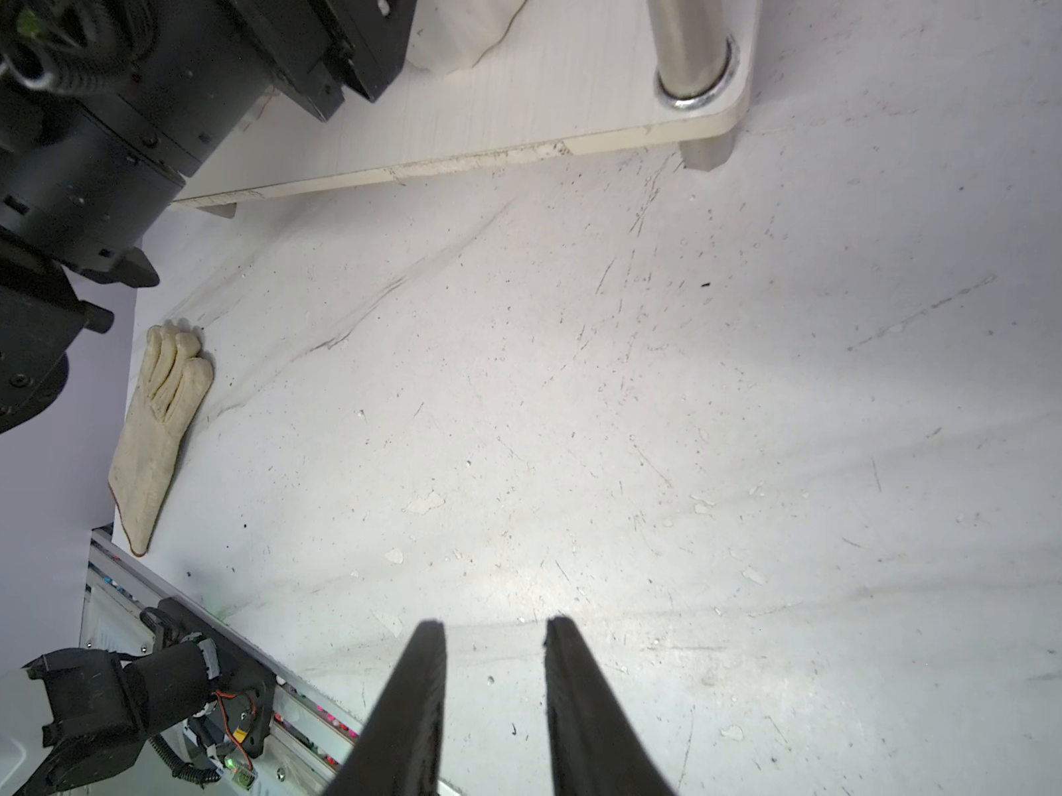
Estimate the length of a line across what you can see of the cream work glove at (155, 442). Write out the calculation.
Physical span ≈ 25.0 cm
Endpoints: (129, 542), (186, 332)
Span in pixels = sqrt((186 - 129)^2 + (542 - 332)^2) = 218 px
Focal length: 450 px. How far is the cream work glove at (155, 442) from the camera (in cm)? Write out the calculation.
Depth = focal length * physical span / span in pixels = 450 * 25.0 / 218 = 51.6 cm
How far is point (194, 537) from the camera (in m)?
0.479
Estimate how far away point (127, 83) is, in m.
0.136
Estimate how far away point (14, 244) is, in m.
0.158
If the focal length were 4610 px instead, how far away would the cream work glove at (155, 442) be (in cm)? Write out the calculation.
Depth = focal length * physical span / span in pixels = 4610 * 25.0 / 218 = 528.7 cm
